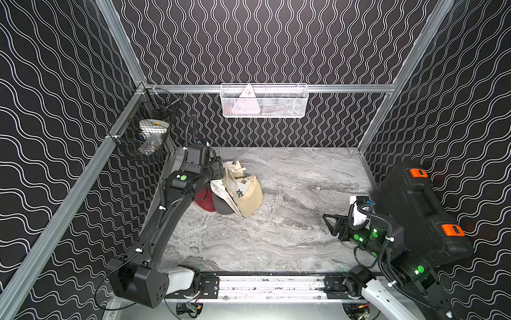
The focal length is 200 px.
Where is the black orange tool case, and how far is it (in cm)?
(410, 190), 75.6 cm
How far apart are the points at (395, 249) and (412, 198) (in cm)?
36.9
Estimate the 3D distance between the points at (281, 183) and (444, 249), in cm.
66.1
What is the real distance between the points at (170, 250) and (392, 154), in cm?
112.6
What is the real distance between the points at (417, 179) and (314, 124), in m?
0.563
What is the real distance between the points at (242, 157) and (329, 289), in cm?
77.8
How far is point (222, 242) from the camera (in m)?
0.878
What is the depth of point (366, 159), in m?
1.236
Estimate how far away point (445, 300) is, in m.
0.442
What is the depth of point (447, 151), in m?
1.098
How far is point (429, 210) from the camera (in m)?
0.703
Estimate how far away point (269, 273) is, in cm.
81.2
